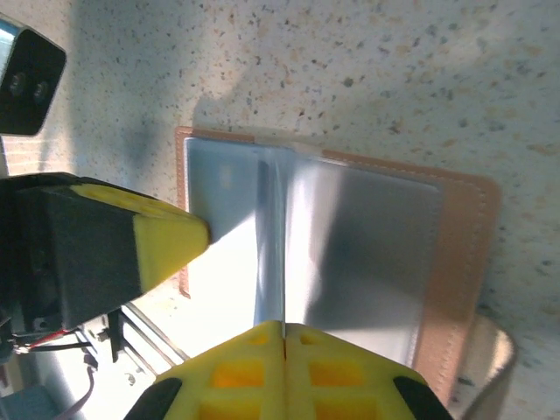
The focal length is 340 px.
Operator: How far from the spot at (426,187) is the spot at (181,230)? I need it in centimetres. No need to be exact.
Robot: Approx. 10 cm
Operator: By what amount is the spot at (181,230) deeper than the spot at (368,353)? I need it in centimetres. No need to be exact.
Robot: Approx. 8 cm
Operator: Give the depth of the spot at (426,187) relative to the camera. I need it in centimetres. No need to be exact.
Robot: Approx. 11 cm
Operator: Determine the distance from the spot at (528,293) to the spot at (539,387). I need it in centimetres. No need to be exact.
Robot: Approx. 3 cm
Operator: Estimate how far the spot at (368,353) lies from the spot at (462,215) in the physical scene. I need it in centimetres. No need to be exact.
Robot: Approx. 6 cm
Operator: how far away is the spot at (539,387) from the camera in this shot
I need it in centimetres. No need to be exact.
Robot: Approx. 10 cm
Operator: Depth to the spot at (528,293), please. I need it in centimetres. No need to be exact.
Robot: Approx. 10 cm
